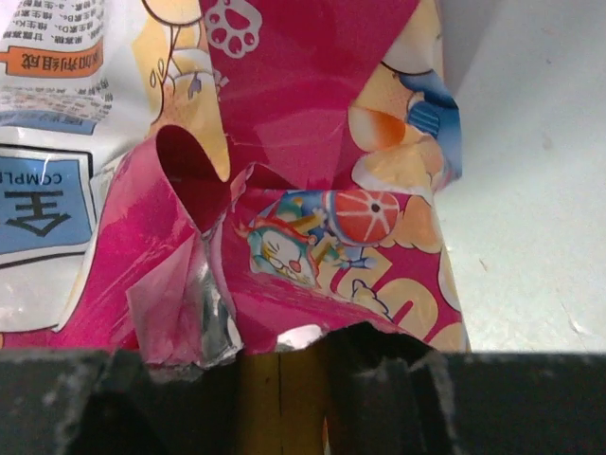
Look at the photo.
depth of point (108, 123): 0.123m
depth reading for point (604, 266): 0.201m
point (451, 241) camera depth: 0.260m
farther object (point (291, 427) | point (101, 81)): Point (101, 81)
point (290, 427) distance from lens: 0.085m
